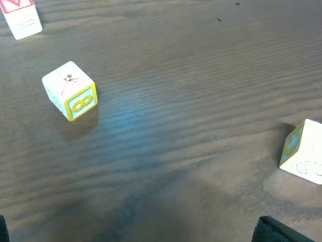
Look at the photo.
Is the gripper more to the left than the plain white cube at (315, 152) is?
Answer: Yes.
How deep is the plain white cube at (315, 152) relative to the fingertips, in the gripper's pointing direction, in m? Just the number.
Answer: 0.081
